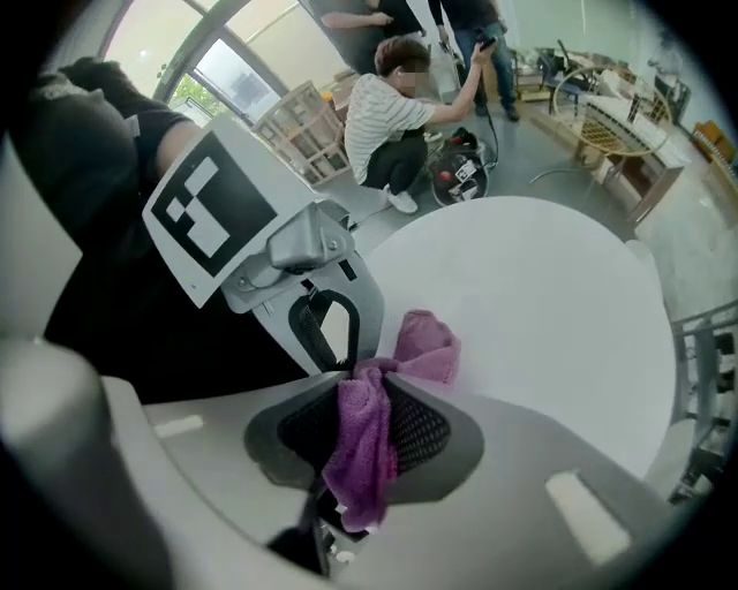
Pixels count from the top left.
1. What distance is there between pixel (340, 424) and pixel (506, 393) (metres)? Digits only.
0.156
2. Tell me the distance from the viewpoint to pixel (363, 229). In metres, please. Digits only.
1.327
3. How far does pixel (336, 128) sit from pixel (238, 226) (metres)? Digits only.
1.860
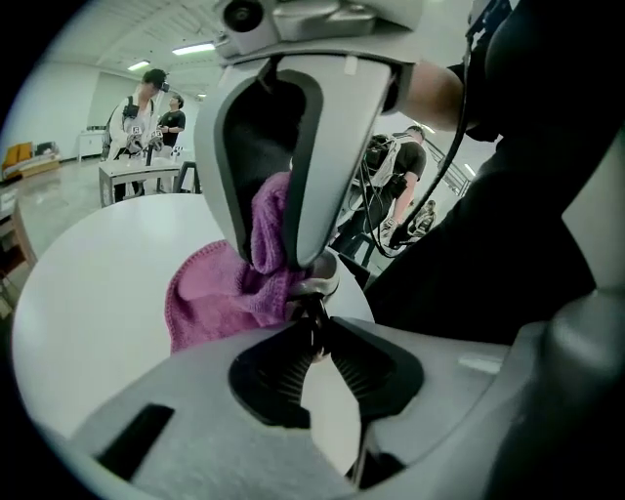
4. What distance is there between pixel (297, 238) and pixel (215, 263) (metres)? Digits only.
0.062
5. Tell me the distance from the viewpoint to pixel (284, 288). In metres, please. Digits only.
0.075
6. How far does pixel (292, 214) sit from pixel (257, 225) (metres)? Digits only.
0.026
